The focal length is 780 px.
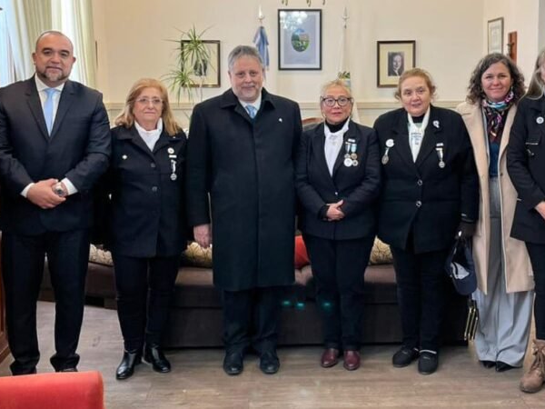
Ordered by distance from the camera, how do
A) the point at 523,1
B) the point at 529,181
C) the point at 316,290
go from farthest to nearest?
1. the point at 523,1
2. the point at 316,290
3. the point at 529,181

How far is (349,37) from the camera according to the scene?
30.1ft

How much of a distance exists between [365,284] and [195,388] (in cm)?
101

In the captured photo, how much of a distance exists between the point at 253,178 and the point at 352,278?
67 centimetres

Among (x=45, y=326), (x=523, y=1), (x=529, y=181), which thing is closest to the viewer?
(x=529, y=181)

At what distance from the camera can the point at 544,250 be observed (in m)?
3.27

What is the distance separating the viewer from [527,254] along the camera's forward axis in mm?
3511

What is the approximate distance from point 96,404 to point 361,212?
175 centimetres

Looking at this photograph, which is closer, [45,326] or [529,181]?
[529,181]

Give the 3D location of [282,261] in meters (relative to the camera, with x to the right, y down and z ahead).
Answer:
(0.04, 0.26, 3.61)

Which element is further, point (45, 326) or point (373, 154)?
point (45, 326)

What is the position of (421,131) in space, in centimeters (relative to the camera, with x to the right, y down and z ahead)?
(68, -33, 352)

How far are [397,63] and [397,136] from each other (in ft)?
19.4

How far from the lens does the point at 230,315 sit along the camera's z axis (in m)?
3.73

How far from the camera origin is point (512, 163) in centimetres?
330

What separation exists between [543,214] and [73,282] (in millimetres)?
2018

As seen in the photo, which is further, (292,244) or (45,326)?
(45,326)

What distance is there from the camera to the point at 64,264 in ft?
11.0

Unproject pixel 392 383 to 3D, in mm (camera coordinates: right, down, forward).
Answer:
(556, 825, 3569)

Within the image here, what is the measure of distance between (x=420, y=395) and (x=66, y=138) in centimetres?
189

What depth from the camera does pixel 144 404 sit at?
11.1ft

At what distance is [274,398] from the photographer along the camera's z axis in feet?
11.2

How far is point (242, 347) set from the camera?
378cm
